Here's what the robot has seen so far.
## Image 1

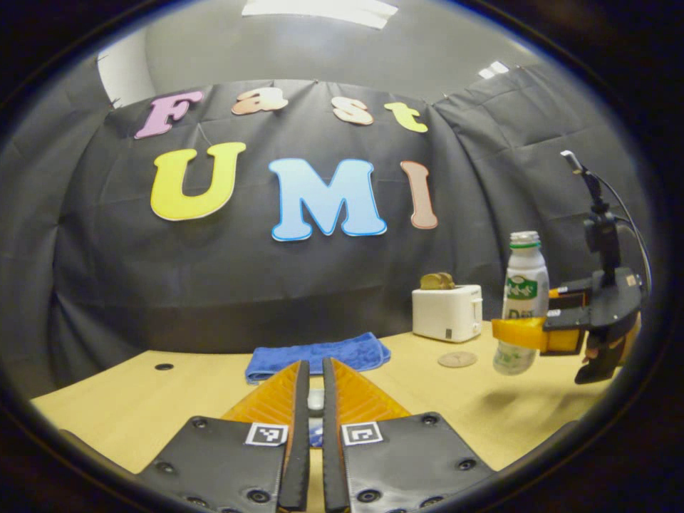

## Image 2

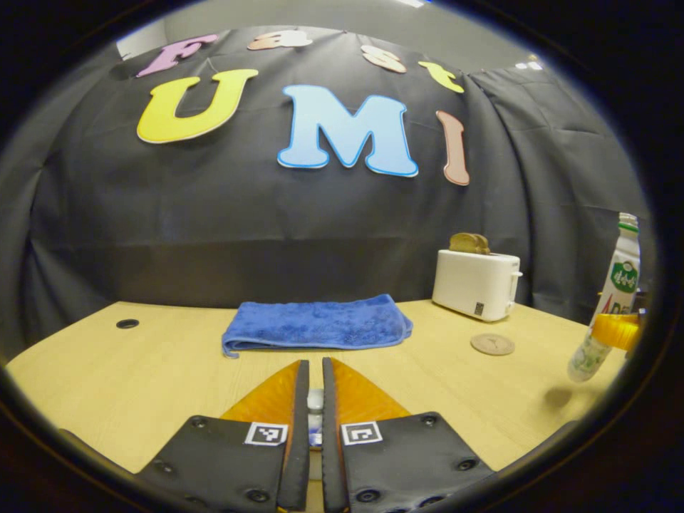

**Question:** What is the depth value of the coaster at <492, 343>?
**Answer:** 33.1 cm

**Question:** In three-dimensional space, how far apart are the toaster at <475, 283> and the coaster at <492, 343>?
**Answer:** 17.6 cm

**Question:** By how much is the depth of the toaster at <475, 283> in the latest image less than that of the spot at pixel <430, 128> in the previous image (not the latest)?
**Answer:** 48.0 cm

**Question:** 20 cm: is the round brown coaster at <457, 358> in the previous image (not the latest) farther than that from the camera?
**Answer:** yep

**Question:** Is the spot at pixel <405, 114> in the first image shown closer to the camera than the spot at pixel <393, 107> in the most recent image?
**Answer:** nope

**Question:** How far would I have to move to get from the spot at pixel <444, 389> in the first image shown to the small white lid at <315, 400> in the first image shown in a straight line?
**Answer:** 37.4 cm

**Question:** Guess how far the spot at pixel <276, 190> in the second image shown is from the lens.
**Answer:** 47.0 cm

